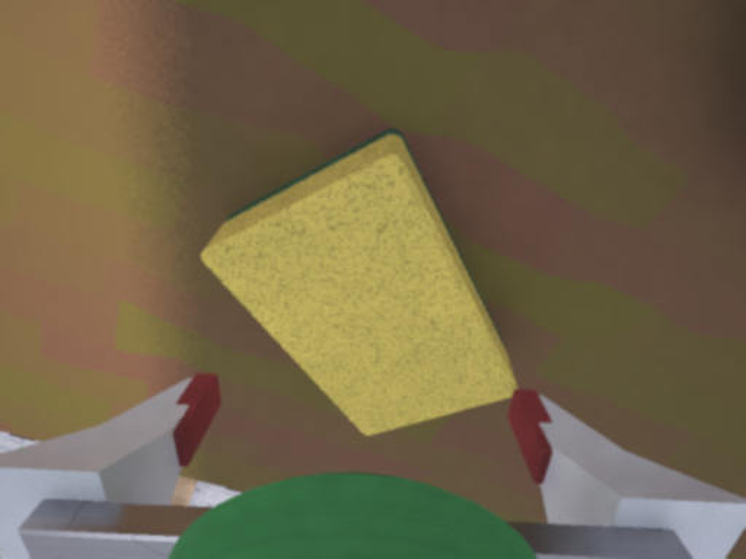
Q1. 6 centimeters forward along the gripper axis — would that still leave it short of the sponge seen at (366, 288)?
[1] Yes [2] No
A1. [2]

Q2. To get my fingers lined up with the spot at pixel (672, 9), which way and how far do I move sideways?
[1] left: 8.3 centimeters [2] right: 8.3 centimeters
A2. [2]

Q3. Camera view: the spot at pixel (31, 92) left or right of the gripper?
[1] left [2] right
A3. [1]

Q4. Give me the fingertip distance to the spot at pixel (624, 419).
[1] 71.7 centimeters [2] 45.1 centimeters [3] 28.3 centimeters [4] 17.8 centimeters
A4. [4]

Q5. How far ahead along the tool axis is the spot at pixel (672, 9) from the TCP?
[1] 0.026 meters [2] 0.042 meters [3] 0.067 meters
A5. [2]

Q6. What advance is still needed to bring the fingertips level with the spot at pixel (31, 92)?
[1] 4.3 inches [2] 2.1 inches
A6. [2]

